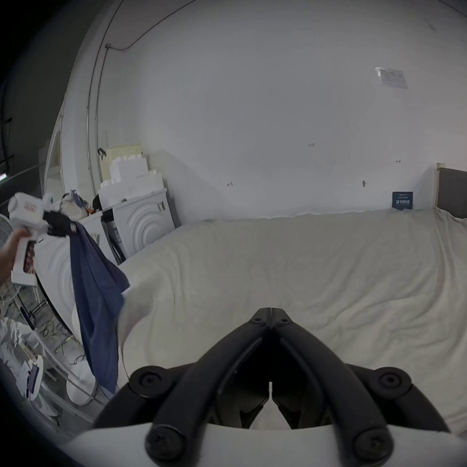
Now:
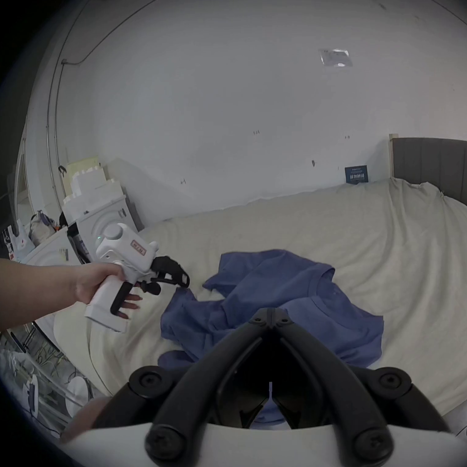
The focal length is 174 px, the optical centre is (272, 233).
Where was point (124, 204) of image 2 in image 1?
[164, 197]
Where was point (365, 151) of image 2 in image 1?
[413, 177]
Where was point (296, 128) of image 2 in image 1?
[350, 147]
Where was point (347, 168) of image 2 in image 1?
[394, 193]
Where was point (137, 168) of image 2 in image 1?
[181, 164]
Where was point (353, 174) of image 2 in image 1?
[400, 199]
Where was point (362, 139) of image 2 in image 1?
[411, 165]
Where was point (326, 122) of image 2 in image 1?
[379, 144]
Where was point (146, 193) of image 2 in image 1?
[188, 190]
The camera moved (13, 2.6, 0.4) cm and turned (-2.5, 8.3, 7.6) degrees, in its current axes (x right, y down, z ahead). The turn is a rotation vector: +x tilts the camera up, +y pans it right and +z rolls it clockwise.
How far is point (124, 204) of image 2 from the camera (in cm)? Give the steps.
Match in image 1: (164, 197)
Lens distortion: too large to triangulate
Depth ~ 113.9 cm
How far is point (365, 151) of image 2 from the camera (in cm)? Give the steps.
Match in image 1: (413, 177)
Lens distortion: too large to triangulate
Depth ~ 103.7 cm
